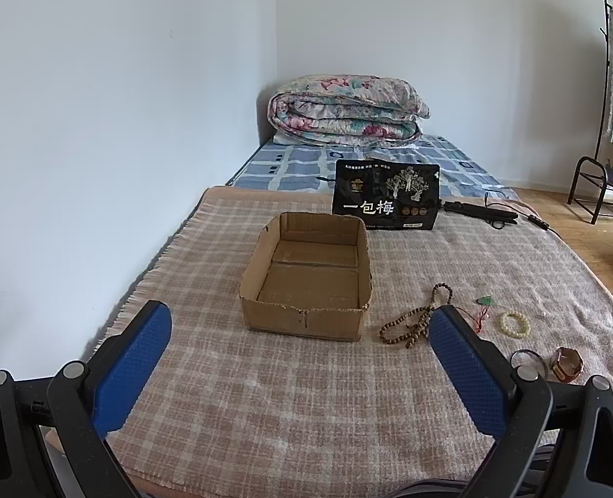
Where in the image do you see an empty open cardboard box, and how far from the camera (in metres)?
[306, 287], 0.502 metres

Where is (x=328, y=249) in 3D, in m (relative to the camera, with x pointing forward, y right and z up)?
(0.599, 0.043, 0.000)

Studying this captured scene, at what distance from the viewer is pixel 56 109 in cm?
26.6

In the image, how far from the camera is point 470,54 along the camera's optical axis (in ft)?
4.72

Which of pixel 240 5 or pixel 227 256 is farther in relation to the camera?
pixel 240 5

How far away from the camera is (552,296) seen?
1.486ft

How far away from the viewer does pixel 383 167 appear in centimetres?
62.8

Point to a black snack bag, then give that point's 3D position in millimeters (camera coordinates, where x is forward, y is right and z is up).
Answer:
[385, 197], at (650, 171, 109)

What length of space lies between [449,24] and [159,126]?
5.878 feet

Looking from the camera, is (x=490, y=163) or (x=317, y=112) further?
(x=490, y=163)

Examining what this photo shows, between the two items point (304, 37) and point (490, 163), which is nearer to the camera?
point (304, 37)

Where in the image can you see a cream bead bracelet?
[514,323]

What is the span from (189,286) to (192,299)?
0.03m

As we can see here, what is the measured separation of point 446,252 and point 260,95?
111.8 centimetres

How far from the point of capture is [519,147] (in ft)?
5.60

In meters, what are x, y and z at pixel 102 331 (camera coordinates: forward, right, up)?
(0.407, -0.320, -0.141)

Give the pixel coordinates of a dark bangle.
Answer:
(529,360)

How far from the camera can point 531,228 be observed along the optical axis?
67.2 centimetres

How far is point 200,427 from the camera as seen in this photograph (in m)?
0.30

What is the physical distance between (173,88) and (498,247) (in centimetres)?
79.4

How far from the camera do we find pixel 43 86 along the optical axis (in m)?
0.23

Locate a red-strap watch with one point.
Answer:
(568,364)
